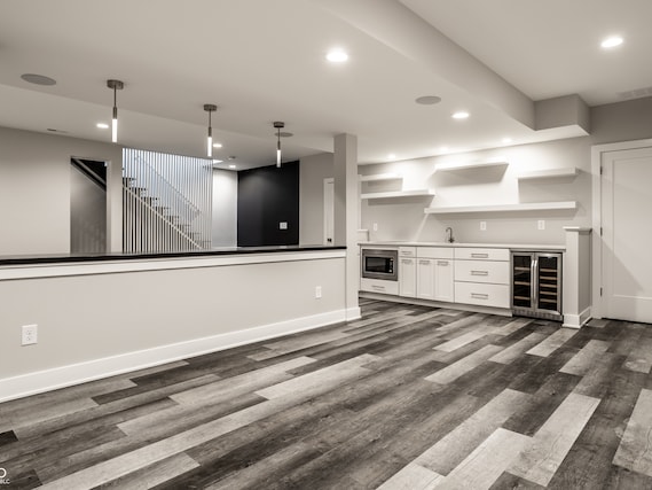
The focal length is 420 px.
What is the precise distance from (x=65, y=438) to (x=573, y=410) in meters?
2.76

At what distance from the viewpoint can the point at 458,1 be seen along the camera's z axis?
109 inches

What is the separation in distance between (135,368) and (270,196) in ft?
19.4

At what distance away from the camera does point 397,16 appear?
109 inches

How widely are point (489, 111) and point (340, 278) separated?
2.40 metres

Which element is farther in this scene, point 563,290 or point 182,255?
point 563,290

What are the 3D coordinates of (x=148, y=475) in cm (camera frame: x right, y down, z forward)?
(-75, 97, 181)

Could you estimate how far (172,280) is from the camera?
350 cm

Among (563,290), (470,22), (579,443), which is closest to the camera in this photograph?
(579,443)

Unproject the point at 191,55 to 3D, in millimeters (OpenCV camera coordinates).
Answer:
(-898, -1269, 2865)

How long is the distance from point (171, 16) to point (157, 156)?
566 cm

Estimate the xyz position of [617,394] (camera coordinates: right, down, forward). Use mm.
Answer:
(1865, 954, 2640)

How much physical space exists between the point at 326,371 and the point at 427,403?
88cm

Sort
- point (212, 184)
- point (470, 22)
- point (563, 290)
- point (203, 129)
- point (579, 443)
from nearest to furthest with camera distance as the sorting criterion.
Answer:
point (579, 443)
point (470, 22)
point (563, 290)
point (203, 129)
point (212, 184)

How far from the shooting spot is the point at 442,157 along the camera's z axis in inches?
252

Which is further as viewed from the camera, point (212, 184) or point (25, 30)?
point (212, 184)

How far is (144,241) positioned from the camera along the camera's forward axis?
7286 mm

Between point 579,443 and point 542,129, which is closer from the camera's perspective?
point 579,443

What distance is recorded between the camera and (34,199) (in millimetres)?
6078

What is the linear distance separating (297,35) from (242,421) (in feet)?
7.42

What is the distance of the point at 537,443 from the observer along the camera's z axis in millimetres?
2030

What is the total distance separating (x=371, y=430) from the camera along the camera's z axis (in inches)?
86.5

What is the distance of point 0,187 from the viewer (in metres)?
5.84
